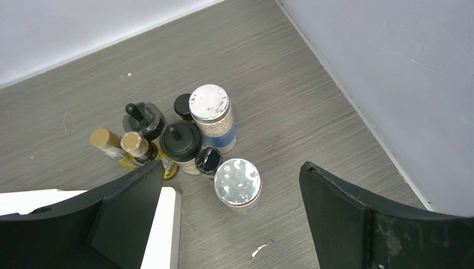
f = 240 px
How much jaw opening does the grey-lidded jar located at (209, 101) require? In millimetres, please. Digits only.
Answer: 53
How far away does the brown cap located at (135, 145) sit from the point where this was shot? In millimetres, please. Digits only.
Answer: 317
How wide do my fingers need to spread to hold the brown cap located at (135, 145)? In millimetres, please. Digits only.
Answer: 25
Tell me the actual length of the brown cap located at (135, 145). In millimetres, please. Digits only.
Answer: 36
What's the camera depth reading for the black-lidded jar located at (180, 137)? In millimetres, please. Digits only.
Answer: 354
